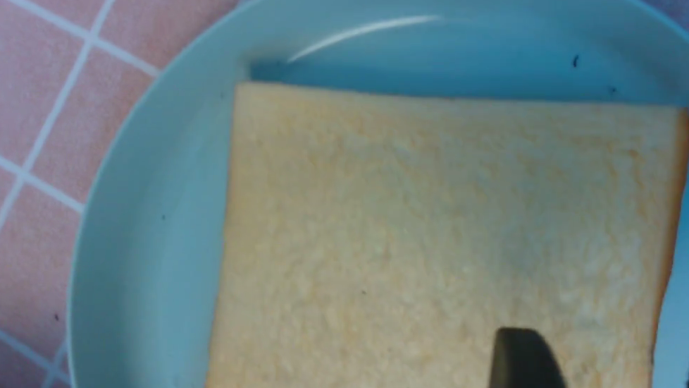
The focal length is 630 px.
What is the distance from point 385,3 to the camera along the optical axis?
17.6cm

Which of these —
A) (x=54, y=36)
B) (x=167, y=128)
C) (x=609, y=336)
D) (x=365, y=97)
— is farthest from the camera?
(x=54, y=36)

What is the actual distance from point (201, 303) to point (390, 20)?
0.100 meters

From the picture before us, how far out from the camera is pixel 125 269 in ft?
0.644

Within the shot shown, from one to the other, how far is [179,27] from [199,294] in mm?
84

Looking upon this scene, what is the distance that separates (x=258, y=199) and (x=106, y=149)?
0.219 feet

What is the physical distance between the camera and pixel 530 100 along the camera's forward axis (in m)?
0.159

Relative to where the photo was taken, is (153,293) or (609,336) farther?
(153,293)

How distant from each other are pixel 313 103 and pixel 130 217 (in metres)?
0.068

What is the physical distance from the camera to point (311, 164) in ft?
0.555

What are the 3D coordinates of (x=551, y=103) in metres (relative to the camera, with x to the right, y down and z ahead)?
(0.051, -0.022, 0.157)

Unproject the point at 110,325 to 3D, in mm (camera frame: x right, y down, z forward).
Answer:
(-71, 40, 194)

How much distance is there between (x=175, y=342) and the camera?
19.5cm

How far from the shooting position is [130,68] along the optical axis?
0.209 meters

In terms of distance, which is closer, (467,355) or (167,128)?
(467,355)

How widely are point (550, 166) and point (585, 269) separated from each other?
2.6cm

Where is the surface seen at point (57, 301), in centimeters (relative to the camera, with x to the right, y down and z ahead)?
(-9.3, 3.5, 21.0)

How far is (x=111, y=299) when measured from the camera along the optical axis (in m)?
0.195

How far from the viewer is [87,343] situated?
190 mm

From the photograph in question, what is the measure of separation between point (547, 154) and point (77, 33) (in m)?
0.155

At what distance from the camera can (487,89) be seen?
0.175 meters

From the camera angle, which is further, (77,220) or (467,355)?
(77,220)

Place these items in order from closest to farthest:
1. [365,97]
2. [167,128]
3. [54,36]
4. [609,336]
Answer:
1. [609,336]
2. [365,97]
3. [167,128]
4. [54,36]
